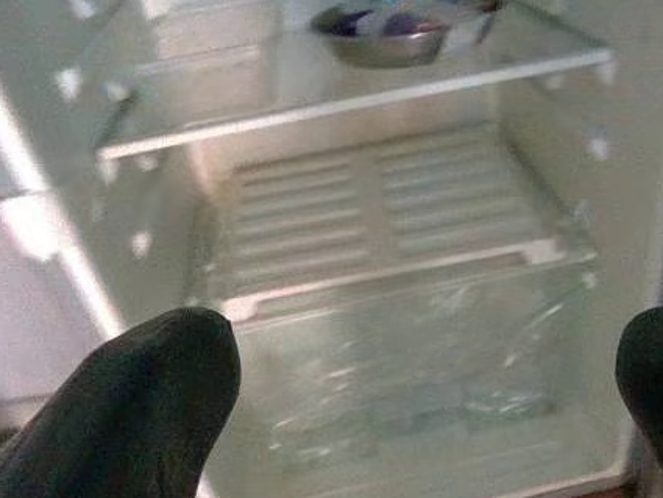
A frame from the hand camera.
camera-to-point at (315,295) distance ... 56.3 cm
shallower of the point at (142,97) and the point at (319,172) ... the point at (142,97)
straight-line distance the point at (315,295) to the point at (434,224) ... 13.1 cm
real distance the point at (142,97) to the point at (161,495) ... 48.5 cm
camera-to-point at (406,38) distance ... 47.4 cm
the point at (161,495) vs the point at (434,224) closest ... the point at (161,495)
range the point at (406,38) to the point at (517,288) ... 24.9 cm
